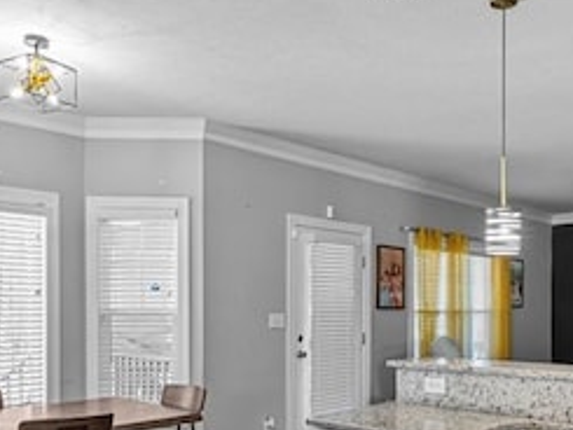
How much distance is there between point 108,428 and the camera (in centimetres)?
333

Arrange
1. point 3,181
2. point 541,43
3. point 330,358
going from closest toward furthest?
point 541,43, point 3,181, point 330,358

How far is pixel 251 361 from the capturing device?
17.1 feet

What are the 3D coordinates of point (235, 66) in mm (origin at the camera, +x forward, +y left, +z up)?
(3988, 258, 778)

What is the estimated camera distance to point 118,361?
4977mm

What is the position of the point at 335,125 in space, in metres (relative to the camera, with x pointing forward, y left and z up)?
(5.13, -0.37, 0.62)

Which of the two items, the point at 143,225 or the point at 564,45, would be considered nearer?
the point at 564,45

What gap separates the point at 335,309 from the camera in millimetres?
5909

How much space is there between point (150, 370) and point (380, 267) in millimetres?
2398

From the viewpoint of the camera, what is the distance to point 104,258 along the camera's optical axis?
5.06m

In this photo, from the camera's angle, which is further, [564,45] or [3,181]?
[3,181]

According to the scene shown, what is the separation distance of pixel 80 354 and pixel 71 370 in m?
0.13

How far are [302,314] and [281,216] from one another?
2.66 ft

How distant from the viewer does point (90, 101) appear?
474 cm

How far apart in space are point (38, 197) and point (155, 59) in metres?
1.50

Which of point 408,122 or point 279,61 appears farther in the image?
point 408,122

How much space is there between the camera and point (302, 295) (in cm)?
567

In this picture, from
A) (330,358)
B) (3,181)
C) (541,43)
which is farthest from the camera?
(330,358)

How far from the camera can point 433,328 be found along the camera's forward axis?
6.92 meters

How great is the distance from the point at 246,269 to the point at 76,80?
1.76m

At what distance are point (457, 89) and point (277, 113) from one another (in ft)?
4.07

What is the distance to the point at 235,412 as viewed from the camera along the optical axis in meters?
5.06

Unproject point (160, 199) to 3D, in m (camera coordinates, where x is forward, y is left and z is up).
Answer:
(5.06, 0.86, 0.08)
